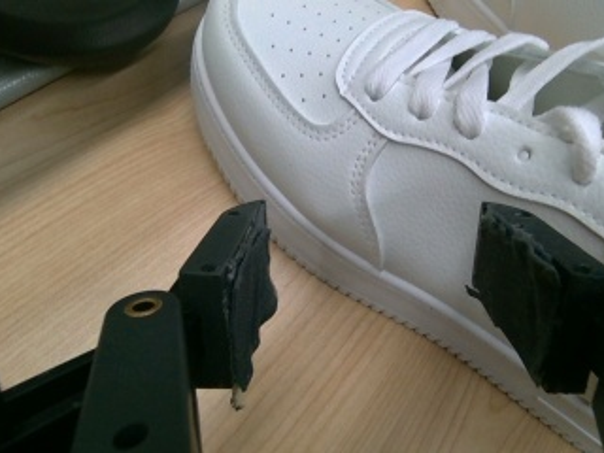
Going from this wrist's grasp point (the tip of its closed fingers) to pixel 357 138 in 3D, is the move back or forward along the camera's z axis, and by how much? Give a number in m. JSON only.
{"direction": "forward", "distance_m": 0.023}

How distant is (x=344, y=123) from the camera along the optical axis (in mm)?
135

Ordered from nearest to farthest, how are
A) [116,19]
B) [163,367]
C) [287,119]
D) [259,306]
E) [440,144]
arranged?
[163,367], [259,306], [440,144], [287,119], [116,19]

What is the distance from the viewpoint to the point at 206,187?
0.600 feet

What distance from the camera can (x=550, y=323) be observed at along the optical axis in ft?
0.233

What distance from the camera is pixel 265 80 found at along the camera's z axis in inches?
5.82

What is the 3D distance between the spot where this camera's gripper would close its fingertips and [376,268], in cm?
3.9

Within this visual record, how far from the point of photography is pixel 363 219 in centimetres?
13.8

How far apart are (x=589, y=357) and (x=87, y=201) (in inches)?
6.94

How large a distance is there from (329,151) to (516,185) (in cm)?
5.9

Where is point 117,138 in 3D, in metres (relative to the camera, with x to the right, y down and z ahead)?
(-0.081, -0.039, 0.187)

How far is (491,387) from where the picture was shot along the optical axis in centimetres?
16.2

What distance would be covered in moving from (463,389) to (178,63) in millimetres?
201

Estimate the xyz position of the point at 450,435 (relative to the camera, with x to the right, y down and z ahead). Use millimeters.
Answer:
(57, 80, 153)

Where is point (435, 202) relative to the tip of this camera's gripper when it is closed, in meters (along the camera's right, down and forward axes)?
(0.023, -0.009, 0.015)

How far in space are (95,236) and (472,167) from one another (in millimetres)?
142

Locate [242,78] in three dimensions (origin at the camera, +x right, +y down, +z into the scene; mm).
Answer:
(-21, -54, 151)

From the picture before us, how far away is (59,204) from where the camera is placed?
17.1cm

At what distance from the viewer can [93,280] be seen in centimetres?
16.0

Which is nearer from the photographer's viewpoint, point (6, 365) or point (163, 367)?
point (163, 367)

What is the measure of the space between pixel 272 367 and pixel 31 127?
0.474 ft

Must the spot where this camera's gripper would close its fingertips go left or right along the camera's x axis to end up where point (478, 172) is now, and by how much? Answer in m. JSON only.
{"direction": "right", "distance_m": 0.033}

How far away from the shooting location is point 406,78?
12.9 cm

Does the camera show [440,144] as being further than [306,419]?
No

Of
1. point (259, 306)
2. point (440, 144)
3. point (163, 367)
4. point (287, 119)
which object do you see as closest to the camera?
point (163, 367)

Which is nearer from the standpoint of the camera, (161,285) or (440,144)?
(440,144)

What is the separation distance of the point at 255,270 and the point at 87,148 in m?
0.134
